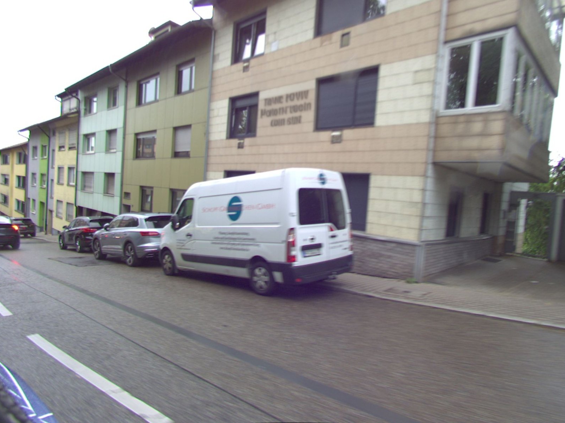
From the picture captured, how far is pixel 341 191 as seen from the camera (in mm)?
7350

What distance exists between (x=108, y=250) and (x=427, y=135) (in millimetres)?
10846

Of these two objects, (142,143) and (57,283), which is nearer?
(57,283)

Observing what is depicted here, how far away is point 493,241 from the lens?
11883mm

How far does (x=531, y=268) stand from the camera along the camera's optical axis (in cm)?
1039

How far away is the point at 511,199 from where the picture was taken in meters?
12.7

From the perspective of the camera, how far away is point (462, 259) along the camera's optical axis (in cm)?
981

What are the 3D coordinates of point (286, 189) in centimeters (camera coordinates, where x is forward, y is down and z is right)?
(646, -38, 7)

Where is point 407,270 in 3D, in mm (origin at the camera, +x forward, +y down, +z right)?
(8106, 1335, 2921)

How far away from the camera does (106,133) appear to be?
22.6 meters

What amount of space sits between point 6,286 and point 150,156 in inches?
449

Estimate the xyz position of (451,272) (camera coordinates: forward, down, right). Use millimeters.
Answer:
(9112, 1564, 4471)

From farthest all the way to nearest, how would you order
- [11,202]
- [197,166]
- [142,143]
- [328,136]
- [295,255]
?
[11,202] → [142,143] → [197,166] → [328,136] → [295,255]

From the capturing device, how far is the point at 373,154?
8.86 meters

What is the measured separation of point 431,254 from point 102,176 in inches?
839

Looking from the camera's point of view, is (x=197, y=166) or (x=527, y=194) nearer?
(x=527, y=194)

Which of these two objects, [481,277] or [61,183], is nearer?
[481,277]

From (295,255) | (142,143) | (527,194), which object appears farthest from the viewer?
(142,143)

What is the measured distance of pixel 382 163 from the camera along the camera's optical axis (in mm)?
8676

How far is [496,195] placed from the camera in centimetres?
1190

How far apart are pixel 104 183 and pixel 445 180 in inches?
823

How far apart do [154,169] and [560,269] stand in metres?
16.9

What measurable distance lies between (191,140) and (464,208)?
430 inches
